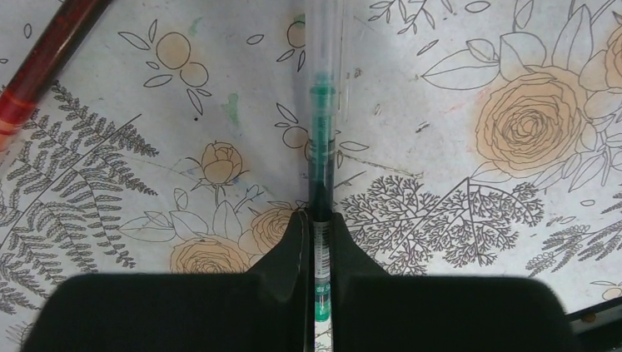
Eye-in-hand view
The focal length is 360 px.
Pixel (105, 53) vs pixel (533, 245): is the first one farther from the camera?
A: Yes
B: No
-> B
Pixel (400, 123) vs pixel (72, 202): is the first one farther from the camera?
A: Yes
B: No
-> B
Say the depth of pixel (2, 148).
A: 0.139 meters
B: 0.263 meters
-> A
What's the camera depth reading for pixel (198, 161)?
A: 0.142 meters
B: 0.427 meters
C: 0.247 meters
D: 0.082 meters
-> A
Can you measure pixel (414, 138) to pixel (2, 148)?
A: 0.155 meters
B: 0.082 meters
-> A
